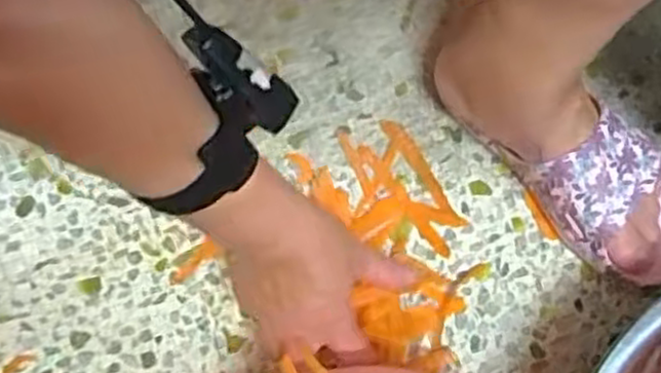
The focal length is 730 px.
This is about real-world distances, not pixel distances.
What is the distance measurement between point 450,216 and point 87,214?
11.50 inches

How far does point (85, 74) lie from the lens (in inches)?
12.79

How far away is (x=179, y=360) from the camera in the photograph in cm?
58.7

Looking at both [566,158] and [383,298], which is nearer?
[566,158]

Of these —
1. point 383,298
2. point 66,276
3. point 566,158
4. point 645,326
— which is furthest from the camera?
point 66,276

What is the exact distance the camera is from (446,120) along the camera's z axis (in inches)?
24.23

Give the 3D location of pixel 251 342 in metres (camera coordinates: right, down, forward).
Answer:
(-0.057, 0.121, 0.581)

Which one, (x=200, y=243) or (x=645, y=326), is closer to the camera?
(x=645, y=326)

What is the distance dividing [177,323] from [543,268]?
11.42 inches

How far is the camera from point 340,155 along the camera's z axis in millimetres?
622

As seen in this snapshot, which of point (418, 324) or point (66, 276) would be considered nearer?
point (418, 324)

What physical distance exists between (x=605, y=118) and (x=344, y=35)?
0.250 m

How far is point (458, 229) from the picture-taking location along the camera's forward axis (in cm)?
58.4

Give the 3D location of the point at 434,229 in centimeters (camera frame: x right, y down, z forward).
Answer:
(8.6, 3.5, 58.7)

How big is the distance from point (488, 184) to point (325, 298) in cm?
18.2

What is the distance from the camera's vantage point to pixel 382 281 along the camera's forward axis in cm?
52.7

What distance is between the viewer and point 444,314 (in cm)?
56.1

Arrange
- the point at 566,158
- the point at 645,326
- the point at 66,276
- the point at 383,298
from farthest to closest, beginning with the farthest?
the point at 66,276 > the point at 383,298 > the point at 566,158 > the point at 645,326

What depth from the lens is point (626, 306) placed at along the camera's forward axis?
0.538 meters

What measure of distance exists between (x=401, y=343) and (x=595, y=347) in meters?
0.152

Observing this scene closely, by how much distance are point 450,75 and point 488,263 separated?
15.1cm

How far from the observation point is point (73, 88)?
0.322 metres

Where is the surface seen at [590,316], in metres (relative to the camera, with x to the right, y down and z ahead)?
(0.204, 0.103, 0.544)
